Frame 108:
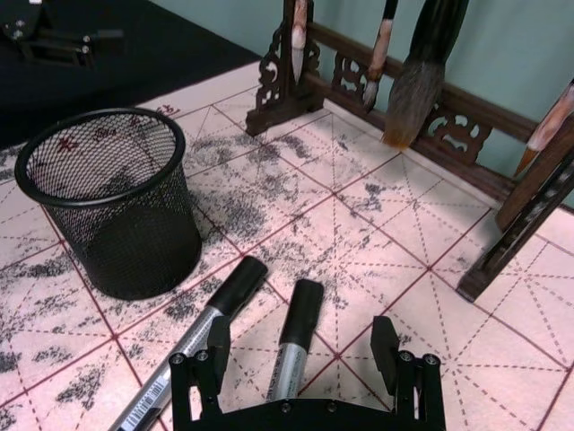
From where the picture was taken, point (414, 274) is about 26 cm away.
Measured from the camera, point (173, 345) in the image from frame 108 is 22 cm away.
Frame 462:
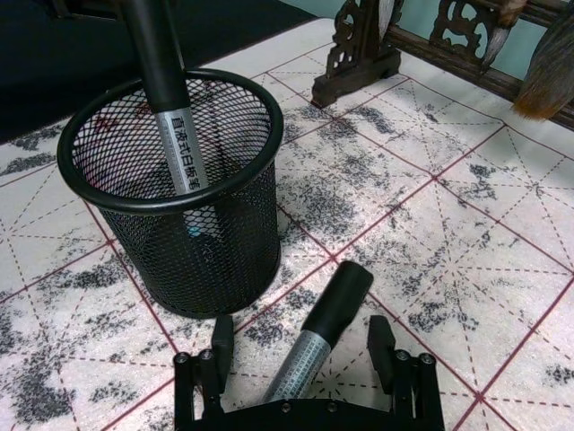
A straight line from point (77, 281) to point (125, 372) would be 7 cm long.
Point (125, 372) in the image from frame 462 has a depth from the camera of 17 cm.
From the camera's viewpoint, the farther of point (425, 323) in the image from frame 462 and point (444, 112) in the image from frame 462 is point (444, 112) in the image from frame 462.
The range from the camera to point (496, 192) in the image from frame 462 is 24 cm.
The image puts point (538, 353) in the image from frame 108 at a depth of 22 cm.
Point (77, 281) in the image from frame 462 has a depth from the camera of 21 cm.
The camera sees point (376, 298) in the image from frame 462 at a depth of 20 cm.
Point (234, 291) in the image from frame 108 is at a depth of 23 cm.
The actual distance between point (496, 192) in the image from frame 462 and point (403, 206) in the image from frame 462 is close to 7 cm.
